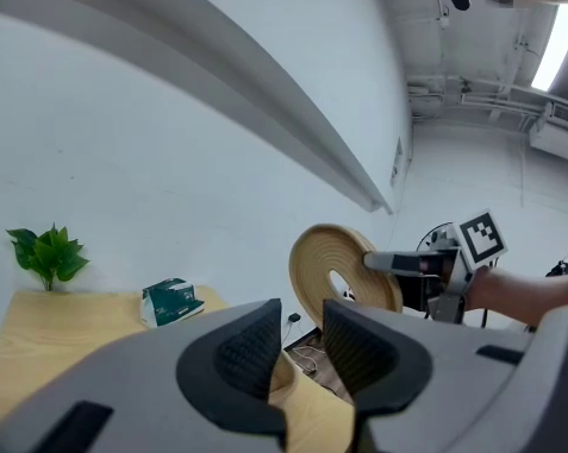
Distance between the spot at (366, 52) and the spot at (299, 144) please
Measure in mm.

That's roughly 758 mm.

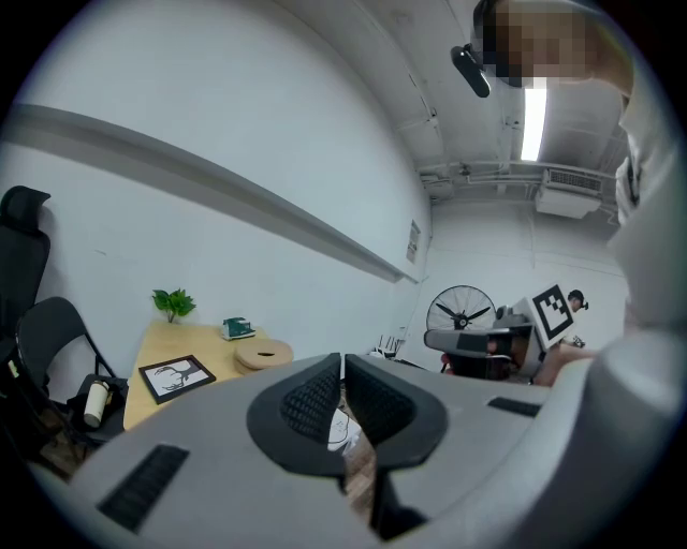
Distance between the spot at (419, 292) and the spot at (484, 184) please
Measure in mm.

That's roughly 2327 mm.

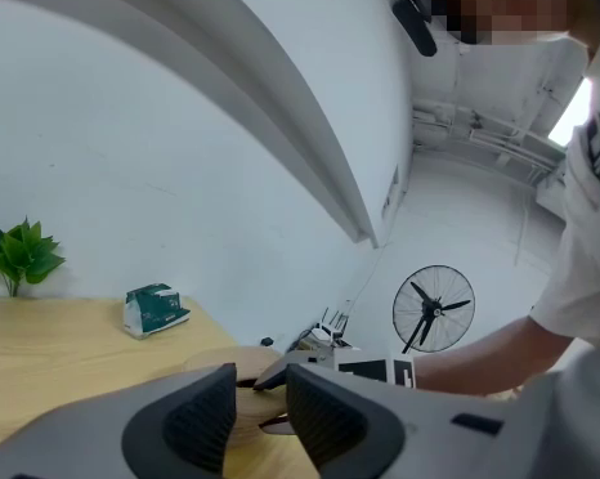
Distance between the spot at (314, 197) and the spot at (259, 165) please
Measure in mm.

That's roughly 477 mm.

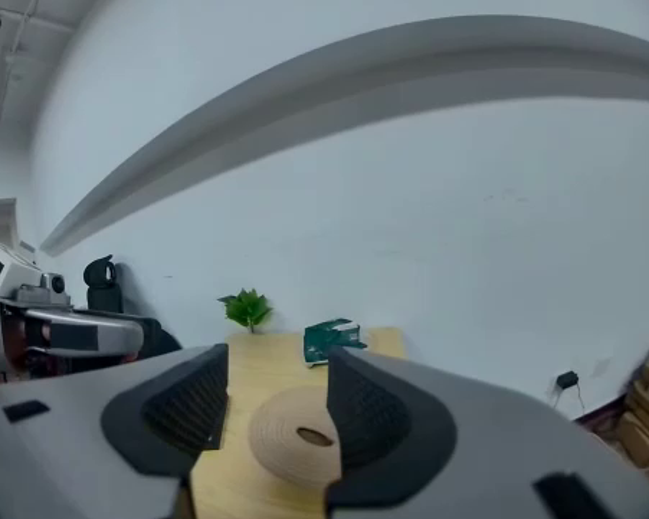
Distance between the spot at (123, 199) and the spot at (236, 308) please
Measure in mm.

That's roughly 876 mm.

